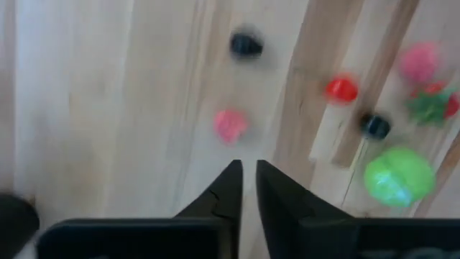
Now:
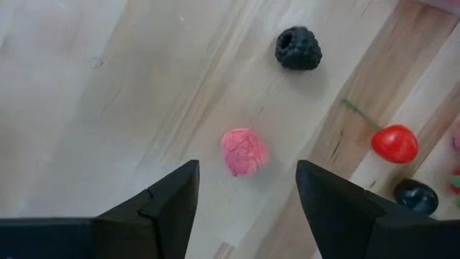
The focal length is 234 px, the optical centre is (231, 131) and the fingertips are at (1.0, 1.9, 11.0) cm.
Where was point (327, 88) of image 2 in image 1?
[279, 63]
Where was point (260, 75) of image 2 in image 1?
[228, 66]
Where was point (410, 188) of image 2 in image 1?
[368, 121]
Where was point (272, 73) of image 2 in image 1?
[235, 63]
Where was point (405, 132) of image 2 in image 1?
[345, 81]
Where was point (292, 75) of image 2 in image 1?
[250, 60]
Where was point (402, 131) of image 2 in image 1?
[343, 80]
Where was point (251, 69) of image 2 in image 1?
[220, 64]
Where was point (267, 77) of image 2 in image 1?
[233, 66]
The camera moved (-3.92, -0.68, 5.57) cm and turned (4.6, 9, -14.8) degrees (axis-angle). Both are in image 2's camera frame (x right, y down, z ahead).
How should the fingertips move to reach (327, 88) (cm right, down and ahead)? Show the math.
Match in image 1: (279, 63)
Lens distortion: small
Without the rotation = (279, 63) rotated by (-4.6, -9, 14.8) degrees = (254, 93)
Parallax in x = 254 - 327 = -73 px
Pixels from centre = 254 - 231 = 23 px
Depth = (focal length × move right - pixels from centre × move ahead) / parallax = (234 × (-3.92) - 23 × 5.57) / (-73) = (-917.28 - 128.11) / (-73) = -1045.39 / (-73) = 14.3 cm
Right of the camera = (x - centre x) × depth / focal length = (327 - 231) × 14.3 / 234 = 5.9 cm
Down from the camera = (y - centre y) × depth / focal length = (88 - 131) × 14.3 / 234 = -2.6 cm
Offset = (right, down, depth) - fingertips = (5.9, -2.6, 14.3) - (1.0, 1.9, 11.0) = (4.9, -4.5, 3.3) cm
Would closing now pinch that exact spot? no
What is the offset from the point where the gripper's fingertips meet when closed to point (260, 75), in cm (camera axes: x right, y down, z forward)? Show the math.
Match in image 1: (228, 66)
Lens distortion: small
Without the rotation = (228, 66) rotated by (-4.6, -9, 14.8) degrees = (206, 82)
Parallax in x = 206 - 260 = -54 px
Pixels from centre = 206 - 231 = -25 px
Depth = (focal length × move right - pixels from centre × move ahead) / parallax = (234 × (-3.92) - (-25) × 5.57) / (-54) = (-917.28 - (-139.25)) / (-54) = -778.03 / (-54) = 14.4 cm
Right of the camera = (x - centre x) × depth / focal length = (260 - 231) × 14.4 / 234 = 1.8 cm
Down from the camera = (y - centre y) × depth / focal length = (75 - 131) × 14.4 / 234 = -3.4 cm
Offset = (right, down, depth) - fingertips = (1.8, -3.4, 14.4) - (1.0, 1.9, 11.0) = (0.8, -5.3, 3.4) cm
Would closing now pinch that exact spot? no
